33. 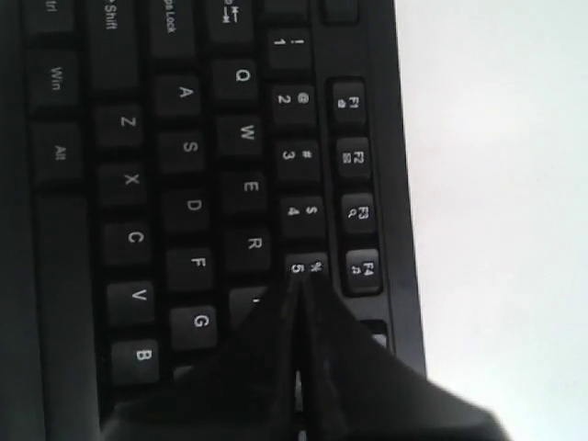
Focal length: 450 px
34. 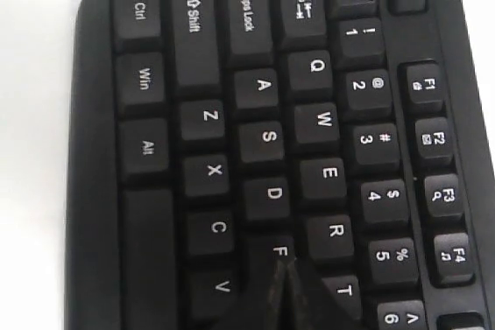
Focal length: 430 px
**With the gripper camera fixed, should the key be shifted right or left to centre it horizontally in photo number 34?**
right

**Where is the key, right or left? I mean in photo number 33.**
left

